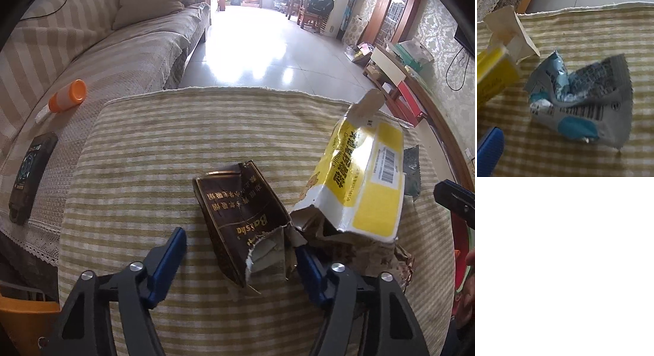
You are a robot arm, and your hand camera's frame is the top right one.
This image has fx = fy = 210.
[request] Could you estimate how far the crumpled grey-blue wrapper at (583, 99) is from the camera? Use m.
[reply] The z-distance from the camera to the crumpled grey-blue wrapper at (583, 99) is 0.15 metres.
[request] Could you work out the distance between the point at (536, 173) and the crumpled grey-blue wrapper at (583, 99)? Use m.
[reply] The Euclidean distance from the point at (536, 173) to the crumpled grey-blue wrapper at (583, 99) measures 0.08 metres.
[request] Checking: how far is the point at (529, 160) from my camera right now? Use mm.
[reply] The distance between the lens and the point at (529, 160) is 174 millimetres.
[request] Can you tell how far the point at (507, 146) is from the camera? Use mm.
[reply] The point at (507, 146) appears at a camera distance of 187 millimetres.
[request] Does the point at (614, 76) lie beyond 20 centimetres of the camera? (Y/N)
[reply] N
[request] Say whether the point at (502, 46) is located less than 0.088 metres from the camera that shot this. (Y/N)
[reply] N
